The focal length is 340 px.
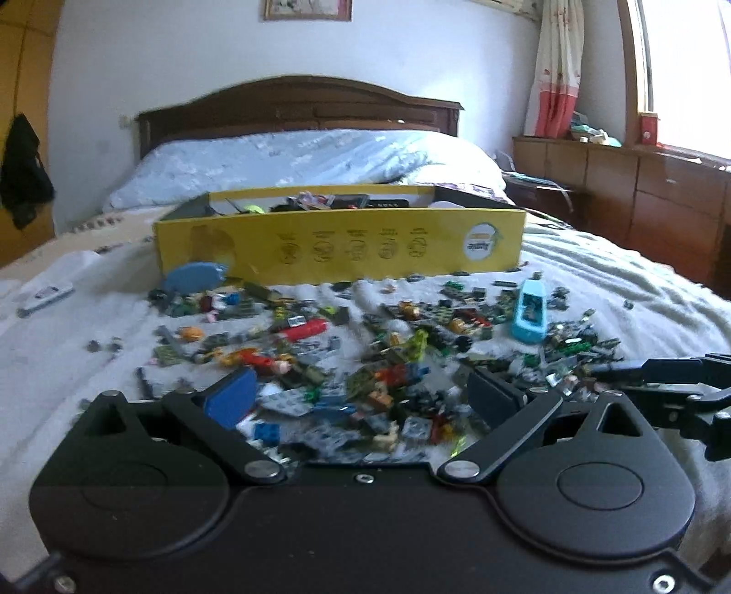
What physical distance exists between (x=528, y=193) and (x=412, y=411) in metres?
1.592

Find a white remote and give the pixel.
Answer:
(45, 295)

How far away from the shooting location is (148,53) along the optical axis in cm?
152.4

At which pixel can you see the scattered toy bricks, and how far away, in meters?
(366, 357), 0.274 meters

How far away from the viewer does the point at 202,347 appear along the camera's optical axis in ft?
0.903

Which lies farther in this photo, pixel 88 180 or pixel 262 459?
pixel 88 180

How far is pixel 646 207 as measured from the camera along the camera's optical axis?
3.800 ft

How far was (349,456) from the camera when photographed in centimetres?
17.4

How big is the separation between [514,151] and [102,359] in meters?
2.617

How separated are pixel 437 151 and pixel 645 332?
1.330 meters

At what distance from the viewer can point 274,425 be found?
19.6 cm

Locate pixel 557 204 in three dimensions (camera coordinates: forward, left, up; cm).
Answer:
(145.9, -95.7, 41.0)

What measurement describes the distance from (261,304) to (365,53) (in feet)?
7.006

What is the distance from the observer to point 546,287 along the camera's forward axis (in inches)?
16.16

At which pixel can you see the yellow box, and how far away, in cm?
(338, 249), 40.9 cm

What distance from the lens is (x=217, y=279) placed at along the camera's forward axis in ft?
1.207

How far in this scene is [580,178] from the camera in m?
1.598

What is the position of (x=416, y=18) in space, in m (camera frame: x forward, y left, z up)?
(1.761, -0.356, 1.826)

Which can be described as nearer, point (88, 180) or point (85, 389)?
point (85, 389)

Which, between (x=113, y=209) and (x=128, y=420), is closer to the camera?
(x=128, y=420)

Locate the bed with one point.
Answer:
(69, 366)
